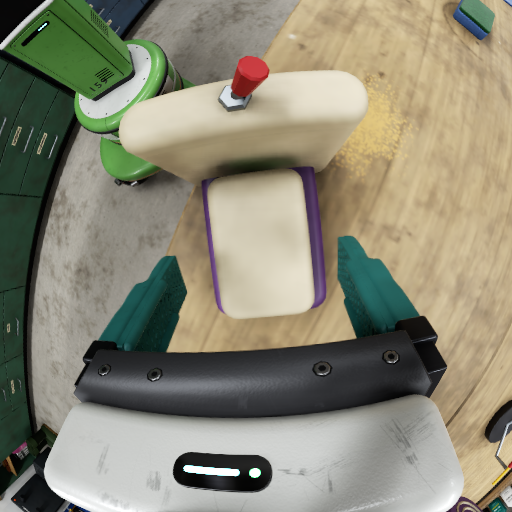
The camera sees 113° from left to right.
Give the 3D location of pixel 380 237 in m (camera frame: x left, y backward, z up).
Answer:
(-0.138, -0.265, 0.020)

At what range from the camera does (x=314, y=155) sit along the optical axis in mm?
190

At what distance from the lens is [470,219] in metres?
0.251

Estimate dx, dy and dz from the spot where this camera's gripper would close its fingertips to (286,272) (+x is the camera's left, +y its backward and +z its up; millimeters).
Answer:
(-21, -32, -6)

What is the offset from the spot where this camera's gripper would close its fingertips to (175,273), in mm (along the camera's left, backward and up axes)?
(48, 6, -4)

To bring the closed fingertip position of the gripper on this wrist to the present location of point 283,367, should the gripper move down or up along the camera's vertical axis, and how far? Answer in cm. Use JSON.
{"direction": "down", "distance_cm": 2.1}

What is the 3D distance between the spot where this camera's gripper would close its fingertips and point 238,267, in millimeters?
37

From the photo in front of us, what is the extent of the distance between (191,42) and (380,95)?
1410 mm

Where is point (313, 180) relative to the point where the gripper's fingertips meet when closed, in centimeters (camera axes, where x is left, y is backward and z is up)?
(-5.2, -7.6, 7.6)

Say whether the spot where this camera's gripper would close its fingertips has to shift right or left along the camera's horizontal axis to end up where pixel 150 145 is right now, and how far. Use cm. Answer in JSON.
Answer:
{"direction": "left", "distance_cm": 6.1}

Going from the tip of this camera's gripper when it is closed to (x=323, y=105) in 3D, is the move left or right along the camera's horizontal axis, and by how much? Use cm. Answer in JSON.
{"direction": "right", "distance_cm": 3.4}

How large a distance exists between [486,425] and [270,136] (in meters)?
0.597

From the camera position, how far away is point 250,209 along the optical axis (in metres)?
0.183

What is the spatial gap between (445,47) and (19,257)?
1925 millimetres

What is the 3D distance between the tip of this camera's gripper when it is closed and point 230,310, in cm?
5.6

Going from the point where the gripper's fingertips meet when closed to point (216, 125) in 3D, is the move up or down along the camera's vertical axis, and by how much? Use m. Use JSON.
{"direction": "up", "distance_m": 0.075}

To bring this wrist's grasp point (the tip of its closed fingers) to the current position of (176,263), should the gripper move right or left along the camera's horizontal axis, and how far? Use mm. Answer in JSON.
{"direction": "left", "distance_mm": 48}

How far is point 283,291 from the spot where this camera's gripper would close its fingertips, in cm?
4.3

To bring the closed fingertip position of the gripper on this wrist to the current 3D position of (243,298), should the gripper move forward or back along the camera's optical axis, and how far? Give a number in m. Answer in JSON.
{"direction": "forward", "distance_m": 0.036}

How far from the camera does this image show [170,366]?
0.208ft
